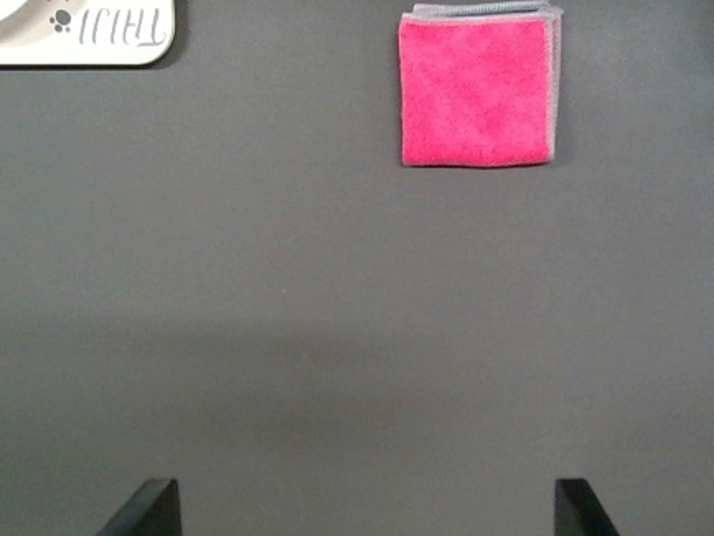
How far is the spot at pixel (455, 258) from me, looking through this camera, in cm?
approximately 53.3 centimetres
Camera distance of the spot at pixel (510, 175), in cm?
approximately 51.3 centimetres
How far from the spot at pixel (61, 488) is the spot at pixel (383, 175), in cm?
approximately 44.4 centimetres
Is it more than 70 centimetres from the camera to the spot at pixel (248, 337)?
no
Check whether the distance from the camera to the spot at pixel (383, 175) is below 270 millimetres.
no
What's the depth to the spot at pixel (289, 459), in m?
approximately 0.593 metres
